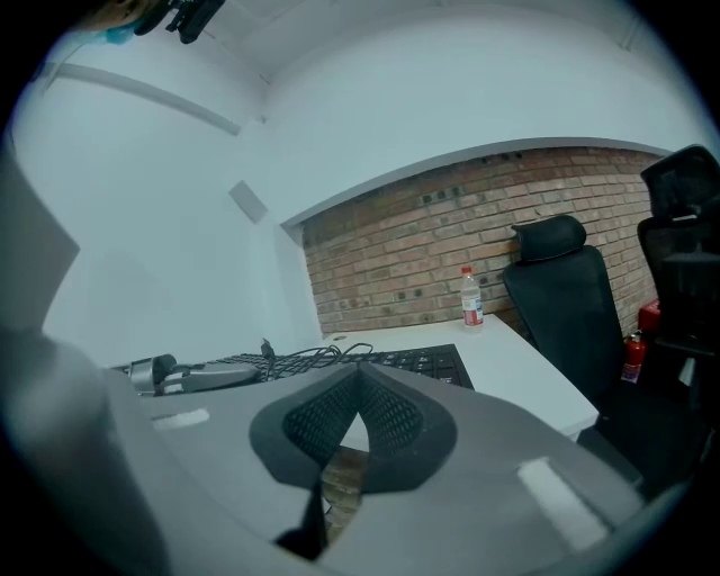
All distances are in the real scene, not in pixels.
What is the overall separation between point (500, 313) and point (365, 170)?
0.910 m

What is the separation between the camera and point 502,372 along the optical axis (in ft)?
0.969

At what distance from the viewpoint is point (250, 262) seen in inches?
33.64

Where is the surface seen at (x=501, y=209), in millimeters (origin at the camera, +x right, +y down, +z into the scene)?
(652, -349, 621)

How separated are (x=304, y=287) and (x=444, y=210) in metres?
0.885

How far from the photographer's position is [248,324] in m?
0.763

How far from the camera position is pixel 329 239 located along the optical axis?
983mm

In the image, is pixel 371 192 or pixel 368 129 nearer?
pixel 368 129

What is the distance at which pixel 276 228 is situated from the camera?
910 millimetres

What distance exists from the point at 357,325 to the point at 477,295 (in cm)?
63.3

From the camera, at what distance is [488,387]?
0.271 meters

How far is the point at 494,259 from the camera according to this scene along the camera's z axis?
65.7cm

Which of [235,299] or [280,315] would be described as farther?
[280,315]

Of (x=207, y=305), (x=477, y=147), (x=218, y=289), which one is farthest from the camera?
(x=218, y=289)

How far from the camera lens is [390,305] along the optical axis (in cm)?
86.4

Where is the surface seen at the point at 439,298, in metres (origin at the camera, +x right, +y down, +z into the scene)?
(0.373, 0.066, 0.767)

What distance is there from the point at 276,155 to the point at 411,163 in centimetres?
83.4

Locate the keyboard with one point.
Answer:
[432,363]
